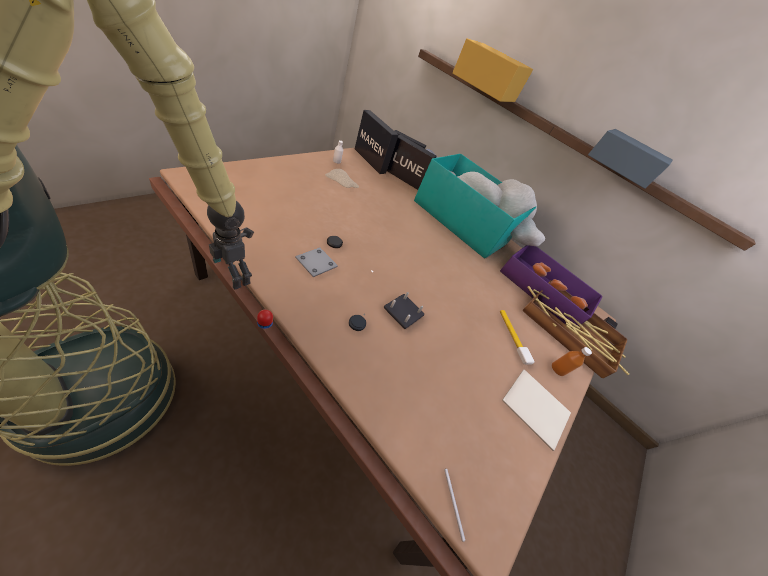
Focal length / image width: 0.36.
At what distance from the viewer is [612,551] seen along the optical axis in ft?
5.476

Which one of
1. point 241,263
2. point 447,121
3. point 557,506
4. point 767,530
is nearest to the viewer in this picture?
point 241,263

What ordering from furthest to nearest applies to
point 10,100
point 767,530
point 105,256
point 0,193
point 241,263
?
point 105,256 → point 767,530 → point 241,263 → point 0,193 → point 10,100

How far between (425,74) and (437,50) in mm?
167

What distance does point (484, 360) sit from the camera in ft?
4.234

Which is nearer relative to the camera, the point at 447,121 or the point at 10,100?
the point at 10,100

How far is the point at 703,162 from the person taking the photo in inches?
59.08

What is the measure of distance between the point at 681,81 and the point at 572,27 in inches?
24.58

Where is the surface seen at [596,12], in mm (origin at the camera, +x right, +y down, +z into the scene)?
(1113, -1443, 1555)

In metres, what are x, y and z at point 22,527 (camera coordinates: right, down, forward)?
(-1.340, 0.888, 1.101)

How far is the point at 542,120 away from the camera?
1836 mm

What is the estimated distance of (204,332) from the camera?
5.814 ft

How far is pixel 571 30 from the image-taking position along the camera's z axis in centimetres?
164.5

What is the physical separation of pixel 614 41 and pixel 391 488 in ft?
7.639

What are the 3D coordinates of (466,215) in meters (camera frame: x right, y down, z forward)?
(0.493, -0.433, 1.773)

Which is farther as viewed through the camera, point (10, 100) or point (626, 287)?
point (626, 287)

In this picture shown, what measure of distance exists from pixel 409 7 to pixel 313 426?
9.619 feet

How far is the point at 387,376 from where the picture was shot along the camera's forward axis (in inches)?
43.35

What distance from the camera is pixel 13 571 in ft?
3.390

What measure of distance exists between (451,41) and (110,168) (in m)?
2.540

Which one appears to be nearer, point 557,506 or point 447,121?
point 557,506

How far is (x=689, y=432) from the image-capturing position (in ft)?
6.553

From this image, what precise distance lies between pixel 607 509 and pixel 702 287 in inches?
56.43
